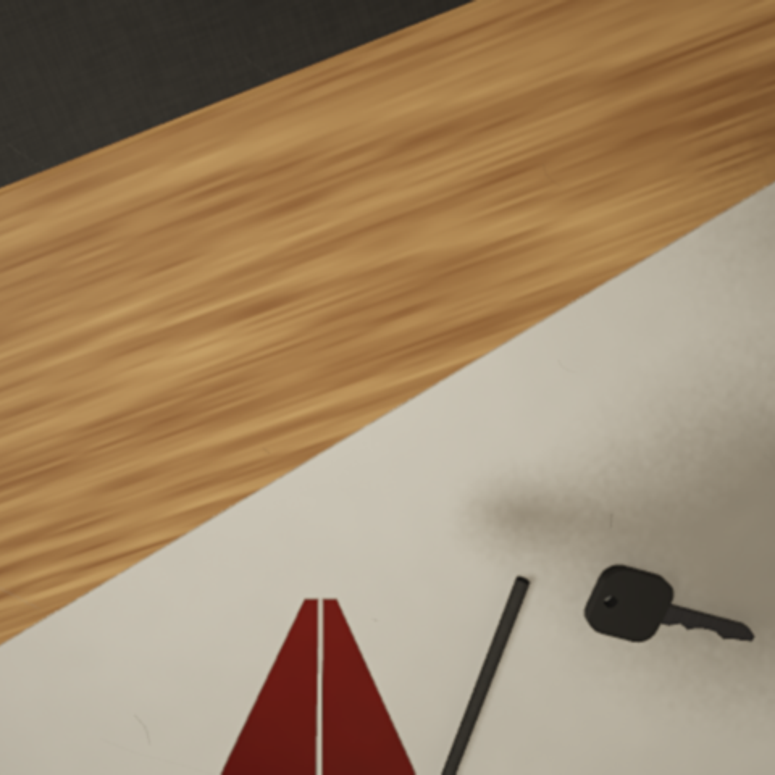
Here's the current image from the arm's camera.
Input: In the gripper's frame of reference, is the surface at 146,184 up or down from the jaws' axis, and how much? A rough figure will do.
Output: 86 millimetres up.
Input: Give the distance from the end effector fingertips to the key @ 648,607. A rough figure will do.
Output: 119 millimetres.
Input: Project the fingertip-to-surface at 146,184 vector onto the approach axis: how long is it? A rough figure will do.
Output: 61 millimetres.
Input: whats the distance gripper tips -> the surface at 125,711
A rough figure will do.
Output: 110 millimetres.
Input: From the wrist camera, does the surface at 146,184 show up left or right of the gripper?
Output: Left.
